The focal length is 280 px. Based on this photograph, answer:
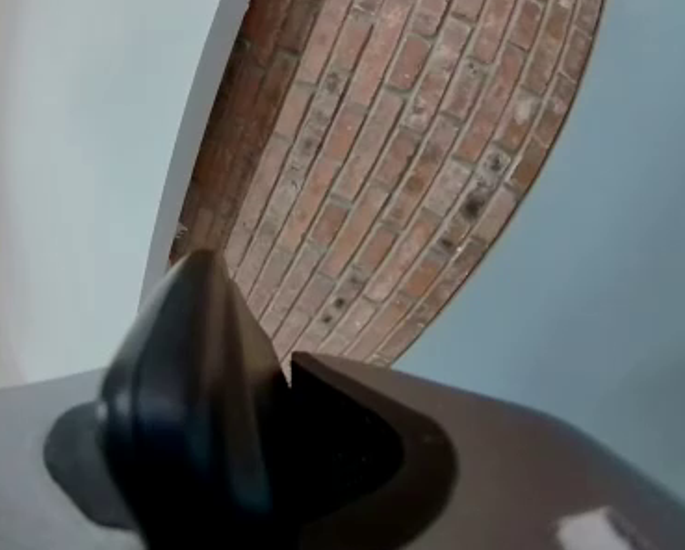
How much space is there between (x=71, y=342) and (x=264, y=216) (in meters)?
1.071

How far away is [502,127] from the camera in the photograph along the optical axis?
472 millimetres

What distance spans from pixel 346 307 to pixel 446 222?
29.0 cm

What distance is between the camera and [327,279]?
0.661 m

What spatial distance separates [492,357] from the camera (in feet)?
1.498

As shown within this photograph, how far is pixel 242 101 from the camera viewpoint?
49.2 cm

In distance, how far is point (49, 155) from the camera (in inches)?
17.99

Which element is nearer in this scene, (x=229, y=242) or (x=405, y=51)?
(x=405, y=51)

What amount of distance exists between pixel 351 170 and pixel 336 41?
0.252 m

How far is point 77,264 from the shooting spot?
619mm

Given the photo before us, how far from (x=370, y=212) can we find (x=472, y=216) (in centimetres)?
20.0

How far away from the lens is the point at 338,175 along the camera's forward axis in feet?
1.803

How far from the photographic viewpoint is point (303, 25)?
413 millimetres

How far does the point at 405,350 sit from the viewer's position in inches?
28.26

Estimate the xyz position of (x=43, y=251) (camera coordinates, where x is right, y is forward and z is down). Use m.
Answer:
(-1.035, 0.634, -0.026)

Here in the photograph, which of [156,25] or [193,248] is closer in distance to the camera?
[156,25]

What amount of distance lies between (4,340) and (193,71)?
2.757 metres

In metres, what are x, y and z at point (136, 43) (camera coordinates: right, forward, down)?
(-0.373, 0.324, -0.446)

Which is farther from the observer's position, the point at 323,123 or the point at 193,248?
the point at 193,248

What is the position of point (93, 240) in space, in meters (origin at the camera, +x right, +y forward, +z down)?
(-0.663, 0.563, -0.065)

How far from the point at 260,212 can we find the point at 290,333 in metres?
0.336
